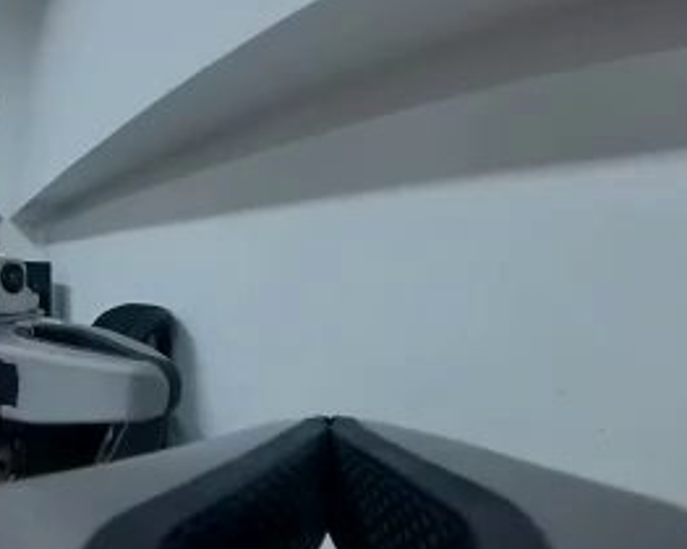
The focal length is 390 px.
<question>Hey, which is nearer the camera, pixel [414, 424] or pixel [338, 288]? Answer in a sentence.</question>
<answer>That's pixel [414, 424].</answer>
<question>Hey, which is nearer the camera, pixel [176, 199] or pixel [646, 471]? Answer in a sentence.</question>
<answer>That's pixel [646, 471].</answer>
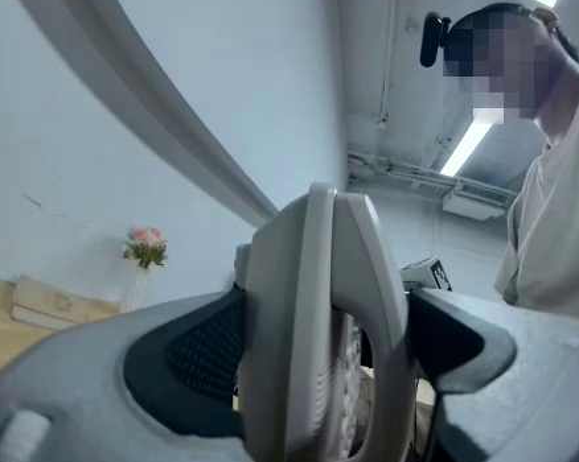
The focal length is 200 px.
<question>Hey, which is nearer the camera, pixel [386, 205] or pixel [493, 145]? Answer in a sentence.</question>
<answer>That's pixel [493, 145].</answer>
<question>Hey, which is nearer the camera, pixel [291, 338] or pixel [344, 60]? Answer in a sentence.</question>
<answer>That's pixel [291, 338].</answer>
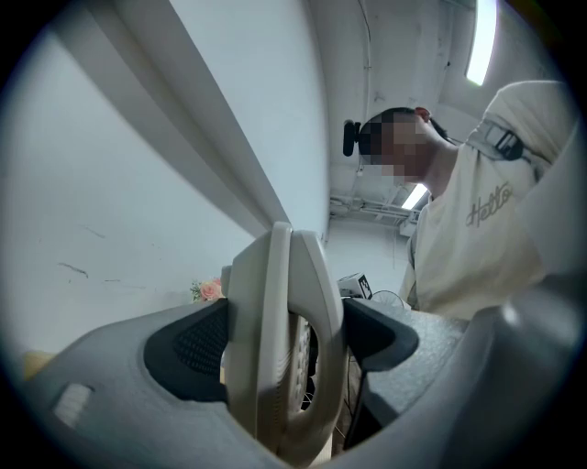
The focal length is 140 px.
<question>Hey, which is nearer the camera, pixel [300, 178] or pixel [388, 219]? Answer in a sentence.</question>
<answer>That's pixel [300, 178].</answer>
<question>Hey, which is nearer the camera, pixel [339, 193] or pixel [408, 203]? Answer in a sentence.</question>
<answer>That's pixel [408, 203].</answer>
